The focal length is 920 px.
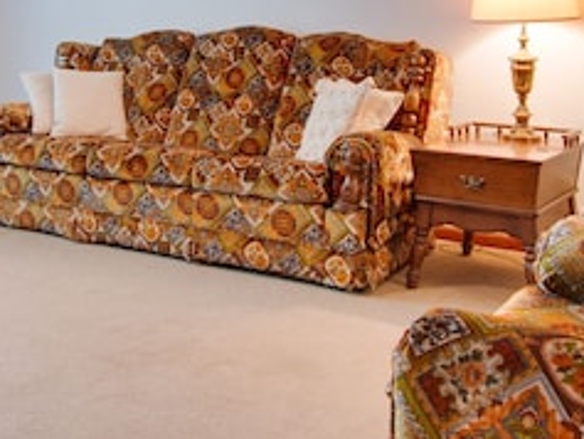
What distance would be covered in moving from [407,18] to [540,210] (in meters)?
1.33

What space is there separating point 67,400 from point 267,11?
2756 millimetres

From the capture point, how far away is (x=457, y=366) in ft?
3.80

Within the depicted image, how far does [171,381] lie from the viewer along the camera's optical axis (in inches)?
108

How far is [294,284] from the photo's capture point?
3770mm

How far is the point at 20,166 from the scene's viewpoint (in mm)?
4436

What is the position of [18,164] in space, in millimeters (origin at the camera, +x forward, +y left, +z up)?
(4434, 1338, 274)

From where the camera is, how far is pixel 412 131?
397 cm

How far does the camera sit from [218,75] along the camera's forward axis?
14.8 feet

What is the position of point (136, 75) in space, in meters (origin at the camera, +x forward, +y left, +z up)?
(4.71, 0.81, 0.75)

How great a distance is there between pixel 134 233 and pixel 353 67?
125 cm

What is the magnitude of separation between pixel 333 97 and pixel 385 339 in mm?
1245

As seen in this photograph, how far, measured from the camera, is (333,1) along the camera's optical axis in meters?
4.58

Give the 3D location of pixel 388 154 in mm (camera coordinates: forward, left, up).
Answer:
(3653, -376, 265)

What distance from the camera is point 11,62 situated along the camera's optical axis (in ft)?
19.2

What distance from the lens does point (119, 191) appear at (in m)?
4.16

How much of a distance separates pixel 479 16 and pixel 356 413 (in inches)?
75.9

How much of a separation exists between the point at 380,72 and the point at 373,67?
2.0 inches
